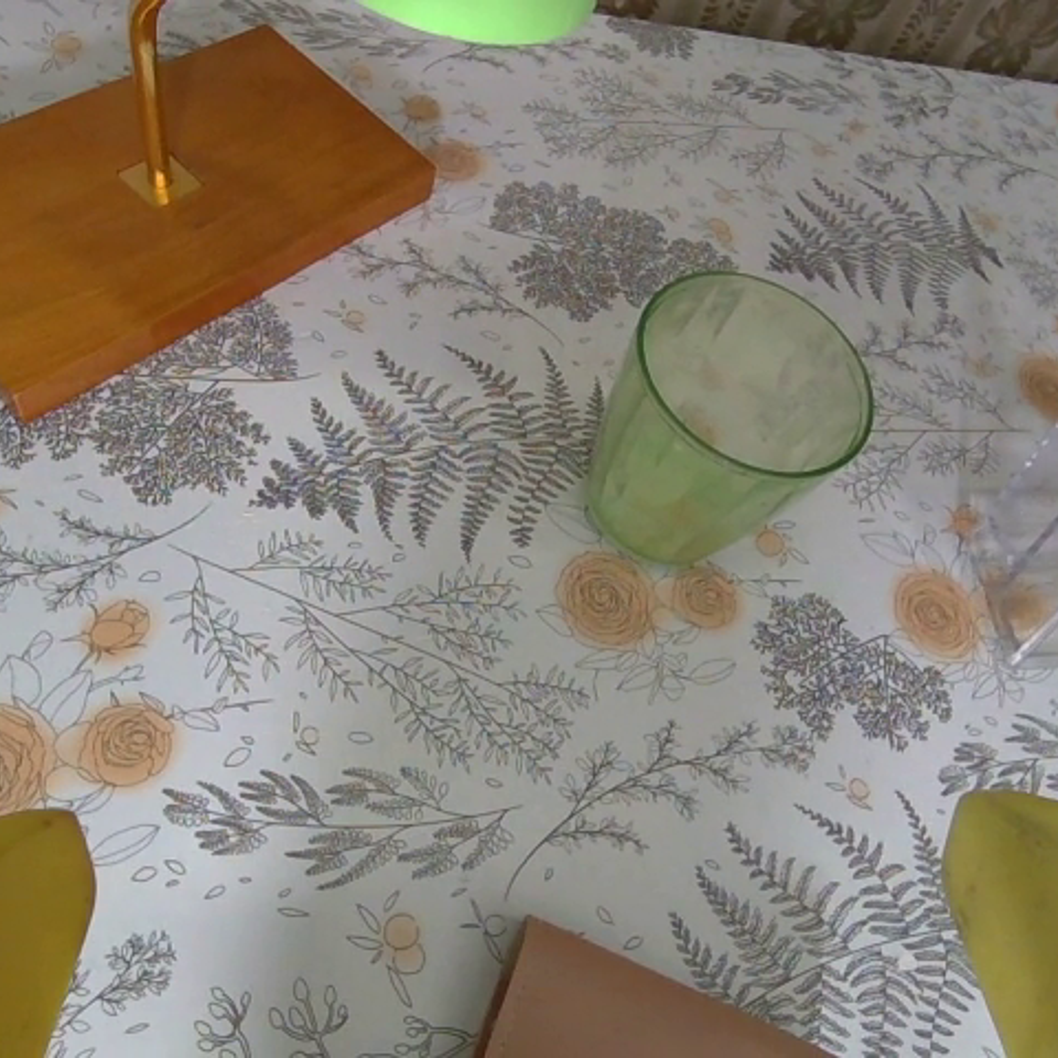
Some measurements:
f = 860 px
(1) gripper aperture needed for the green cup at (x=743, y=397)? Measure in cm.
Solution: 7.7 cm.
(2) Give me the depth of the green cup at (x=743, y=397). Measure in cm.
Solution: 32.8 cm.
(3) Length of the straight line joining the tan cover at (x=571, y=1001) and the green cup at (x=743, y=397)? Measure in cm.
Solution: 21.6 cm.
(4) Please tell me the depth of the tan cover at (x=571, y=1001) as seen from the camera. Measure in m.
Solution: 0.245 m.
